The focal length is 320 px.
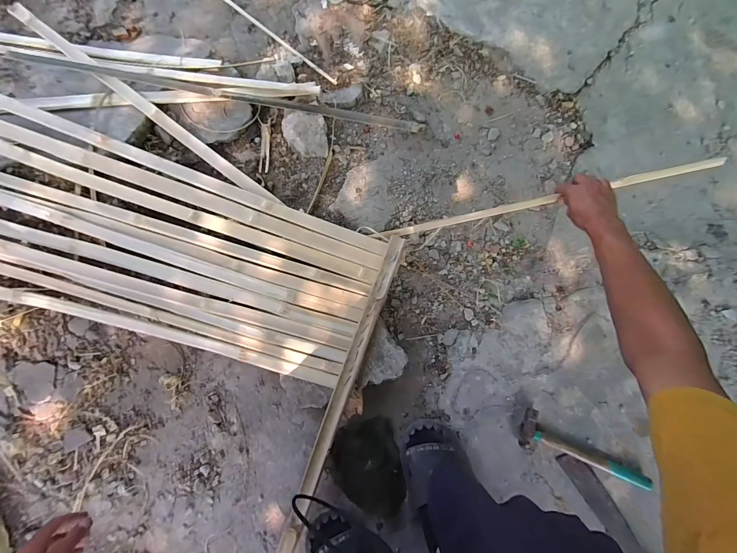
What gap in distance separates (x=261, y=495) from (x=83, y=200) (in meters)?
0.743

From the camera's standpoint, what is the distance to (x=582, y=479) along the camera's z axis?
670mm

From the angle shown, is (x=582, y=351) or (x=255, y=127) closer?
(x=582, y=351)

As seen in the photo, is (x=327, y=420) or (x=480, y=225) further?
(x=480, y=225)

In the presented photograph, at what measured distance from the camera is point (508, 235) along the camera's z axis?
787mm

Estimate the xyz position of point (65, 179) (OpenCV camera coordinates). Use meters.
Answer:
(-0.656, -0.209, 0.688)

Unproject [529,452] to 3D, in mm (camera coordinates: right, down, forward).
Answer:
(348, 382, 688)

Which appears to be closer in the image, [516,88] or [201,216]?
[201,216]

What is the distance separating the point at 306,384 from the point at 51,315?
0.575 m

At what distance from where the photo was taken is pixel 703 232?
78.0 centimetres

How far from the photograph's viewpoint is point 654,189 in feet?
2.590

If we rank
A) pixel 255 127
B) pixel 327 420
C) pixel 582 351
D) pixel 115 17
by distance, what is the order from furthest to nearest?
pixel 115 17, pixel 255 127, pixel 582 351, pixel 327 420

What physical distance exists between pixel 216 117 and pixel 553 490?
114.8 cm

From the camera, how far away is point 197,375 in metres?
0.713

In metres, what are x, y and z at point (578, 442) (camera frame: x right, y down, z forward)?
(0.458, 0.363, 0.694)

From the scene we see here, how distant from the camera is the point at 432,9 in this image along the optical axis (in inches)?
35.34

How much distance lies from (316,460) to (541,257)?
0.681 metres

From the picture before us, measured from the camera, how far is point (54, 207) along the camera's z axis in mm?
675

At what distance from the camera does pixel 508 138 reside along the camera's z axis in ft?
2.793

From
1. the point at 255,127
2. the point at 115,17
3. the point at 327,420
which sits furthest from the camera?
the point at 115,17

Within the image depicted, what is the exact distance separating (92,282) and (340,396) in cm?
57.4

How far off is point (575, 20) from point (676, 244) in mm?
677

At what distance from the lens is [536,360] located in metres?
0.720
